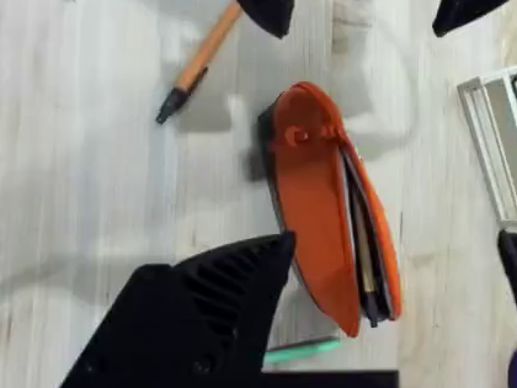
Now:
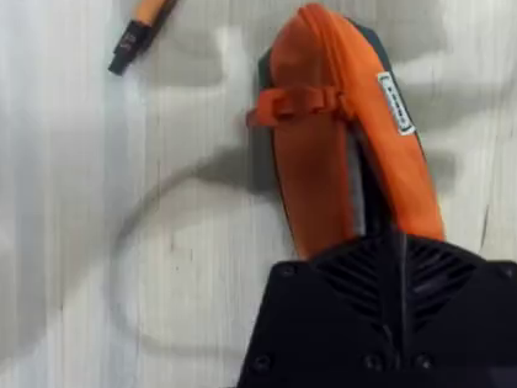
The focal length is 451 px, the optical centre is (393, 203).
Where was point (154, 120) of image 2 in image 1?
[184, 153]
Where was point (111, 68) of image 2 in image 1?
[157, 119]
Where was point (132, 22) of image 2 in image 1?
[174, 89]
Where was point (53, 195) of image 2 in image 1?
[108, 206]
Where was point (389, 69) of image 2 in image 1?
[343, 121]
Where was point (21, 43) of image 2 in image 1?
[93, 100]
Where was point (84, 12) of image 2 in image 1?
[139, 81]
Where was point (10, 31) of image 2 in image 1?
[85, 92]
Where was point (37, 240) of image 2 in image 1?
[93, 240]
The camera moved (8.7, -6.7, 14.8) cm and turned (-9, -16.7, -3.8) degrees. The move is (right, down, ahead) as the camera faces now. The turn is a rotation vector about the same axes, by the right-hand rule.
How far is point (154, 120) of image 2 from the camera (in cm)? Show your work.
Same point in image 1: (184, 153)
Lens distortion: small
Without the rotation = (184, 153) rotated by (9, 16.7, 3.8) degrees = (330, 77)
Parallax in x = 330 - 154 = 176 px
Pixels from centre = 330 - 393 = -63 px
Depth = (focal length * move right - pixels from centre * move ahead) / parallax = (451 * 8.7 - (-63) * 14.8) / 176 = (3923.7 - (-932.4)) / 176 = 4856.1 / 176 = 27.6 cm
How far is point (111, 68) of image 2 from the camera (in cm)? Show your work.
Same point in image 1: (157, 119)
Lens distortion: small
Without the rotation = (157, 119) rotated by (9, 16.7, 3.8) degrees = (308, 44)
Parallax in x = 308 - 111 = 197 px
Pixels from centre = 308 - 393 = -85 px
Depth = (focal length * move right - pixels from centre * move ahead) / parallax = (451 * 8.7 - (-85) * 14.8) / 197 = (3923.7 - (-1258)) / 197 = 5181.7 / 197 = 26.3 cm
